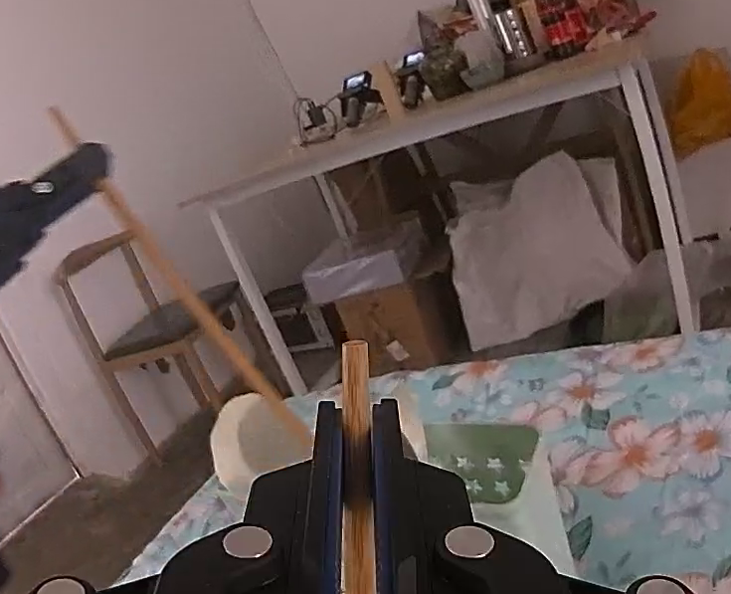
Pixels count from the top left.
I want the depth gap: how far behind the surface at (x=627, y=353) is the surface at (x=193, y=239)? Use meters. Answer in JSON.
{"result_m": 1.72}
I want the depth gap: how far behind the surface at (x=480, y=420) is the surface at (x=182, y=467)? Use meters. Answer in JSON.
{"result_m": 1.25}
I want the depth gap: how far behind the surface at (x=569, y=493) is the surface at (x=214, y=32)? Use meters. Answer in JSON.
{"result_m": 2.07}
Say the depth of the surface at (x=251, y=109). Use meters. Answer in JSON.
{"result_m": 2.58}
How far apart are the surface at (x=182, y=467) and the surface at (x=251, y=109) in real space, point to point? Use meters. Answer in JSON.
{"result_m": 1.57}
Length of the straight line joining the surface at (x=480, y=420) and the surface at (x=627, y=353)? Use meters. Answer in JSON.
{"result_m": 0.15}
